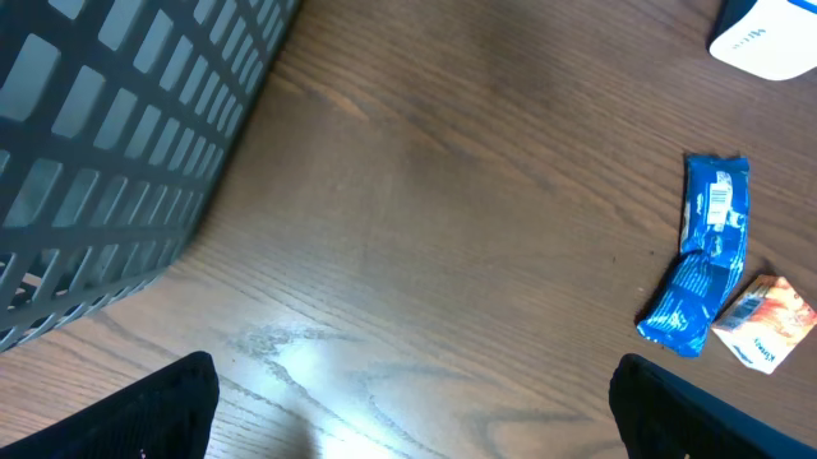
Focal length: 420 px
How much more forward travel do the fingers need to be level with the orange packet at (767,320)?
Around 22.2 centimeters to go.
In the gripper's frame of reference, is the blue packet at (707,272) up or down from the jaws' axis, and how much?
You'd move 12.5 centimeters down.
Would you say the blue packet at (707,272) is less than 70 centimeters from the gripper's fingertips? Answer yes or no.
Yes.
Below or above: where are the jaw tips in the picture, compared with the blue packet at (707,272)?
In the picture, the jaw tips are below the blue packet at (707,272).
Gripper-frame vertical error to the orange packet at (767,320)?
You'd move 16.0 centimeters down.
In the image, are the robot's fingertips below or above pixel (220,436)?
In the image, the robot's fingertips are above pixel (220,436).
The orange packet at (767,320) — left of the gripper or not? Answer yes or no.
No.
